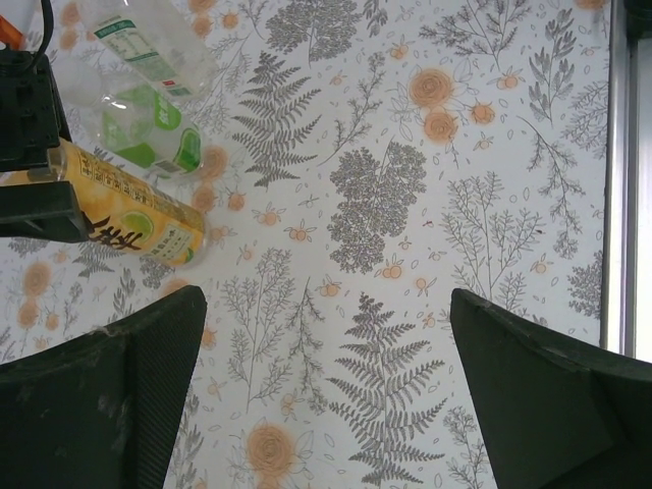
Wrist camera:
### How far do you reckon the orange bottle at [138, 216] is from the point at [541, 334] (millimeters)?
around 281 millimeters

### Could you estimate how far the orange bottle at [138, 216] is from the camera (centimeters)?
around 30 centimeters

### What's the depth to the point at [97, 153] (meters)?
around 0.48 meters

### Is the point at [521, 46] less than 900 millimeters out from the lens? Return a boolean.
true

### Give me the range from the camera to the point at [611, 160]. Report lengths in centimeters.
around 33 centimeters

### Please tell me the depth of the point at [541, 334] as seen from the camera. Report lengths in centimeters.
around 10 centimeters

